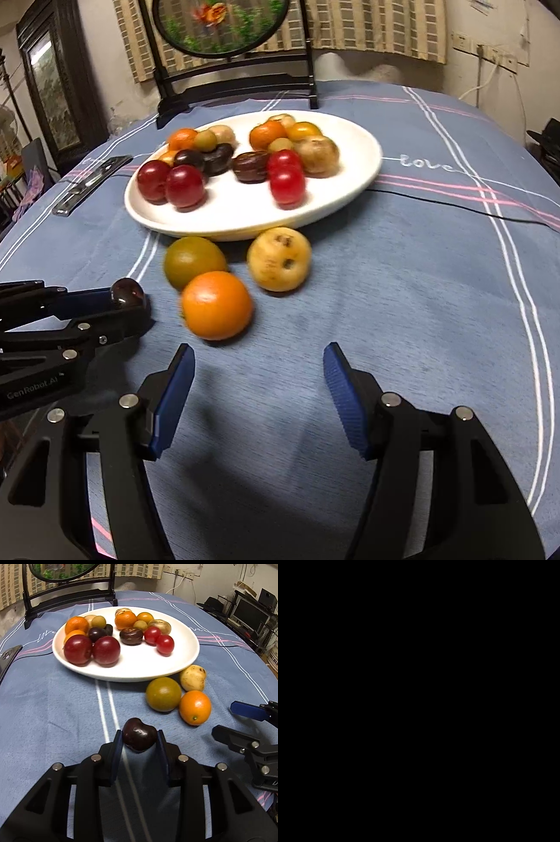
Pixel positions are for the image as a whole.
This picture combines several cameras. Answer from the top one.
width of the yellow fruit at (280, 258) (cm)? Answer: roughly 3.8 cm
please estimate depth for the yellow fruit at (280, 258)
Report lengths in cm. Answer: roughly 14.5 cm
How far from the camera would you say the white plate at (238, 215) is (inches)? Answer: roughly 8.4 in
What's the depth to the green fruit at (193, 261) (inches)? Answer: roughly 6.1 in
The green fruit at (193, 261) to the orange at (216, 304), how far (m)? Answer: roughly 0.038 m
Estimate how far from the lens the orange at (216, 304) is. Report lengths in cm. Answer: roughly 12.9 cm
